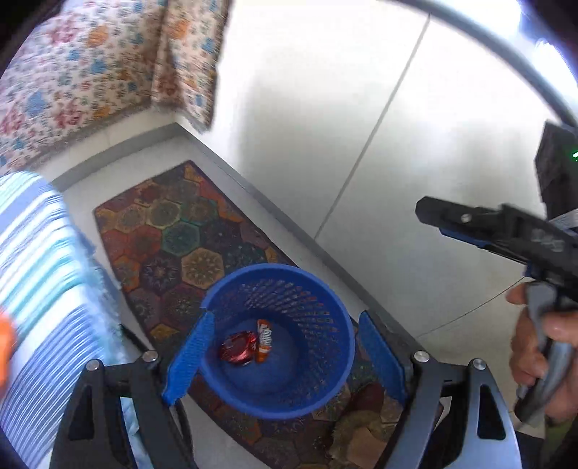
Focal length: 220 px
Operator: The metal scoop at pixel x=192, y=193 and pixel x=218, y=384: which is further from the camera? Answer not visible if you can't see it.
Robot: not visible
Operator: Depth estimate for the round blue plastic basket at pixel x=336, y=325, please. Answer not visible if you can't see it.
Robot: 0.367 m
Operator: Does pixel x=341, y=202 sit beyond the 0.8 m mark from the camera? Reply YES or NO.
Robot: NO
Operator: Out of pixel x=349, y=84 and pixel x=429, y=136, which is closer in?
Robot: Pixel x=429, y=136
